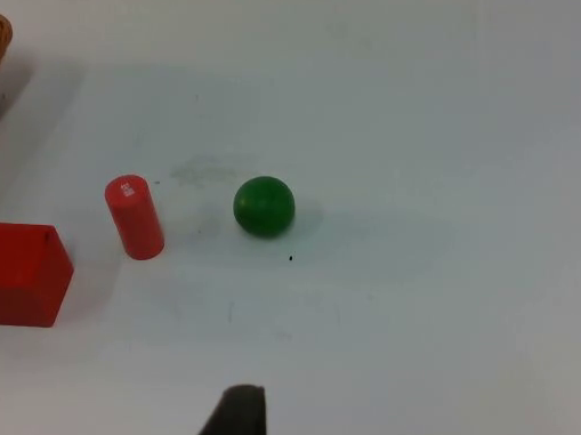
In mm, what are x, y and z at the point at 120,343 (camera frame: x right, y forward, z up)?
(-111, 453, -82)

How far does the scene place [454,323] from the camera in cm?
45.2

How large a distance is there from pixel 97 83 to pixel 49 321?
0.860ft

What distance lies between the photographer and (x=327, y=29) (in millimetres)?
686

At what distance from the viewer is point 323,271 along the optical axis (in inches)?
19.16

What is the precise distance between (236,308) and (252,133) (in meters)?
0.179

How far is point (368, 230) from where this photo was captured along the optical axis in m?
0.511

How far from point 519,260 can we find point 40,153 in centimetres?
38.6

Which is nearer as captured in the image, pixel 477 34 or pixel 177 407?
pixel 177 407

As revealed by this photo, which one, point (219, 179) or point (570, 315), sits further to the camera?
point (219, 179)

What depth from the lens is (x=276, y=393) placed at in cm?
42.4

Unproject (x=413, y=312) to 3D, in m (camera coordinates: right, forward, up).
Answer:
(0.082, 0.460, -0.063)

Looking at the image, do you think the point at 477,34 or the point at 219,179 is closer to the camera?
the point at 219,179

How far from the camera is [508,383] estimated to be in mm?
422

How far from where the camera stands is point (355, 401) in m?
0.418

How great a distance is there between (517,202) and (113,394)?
0.319 metres

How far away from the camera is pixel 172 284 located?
48.4cm

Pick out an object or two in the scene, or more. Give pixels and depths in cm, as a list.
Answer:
- cube [15, 273]: 42.8 cm
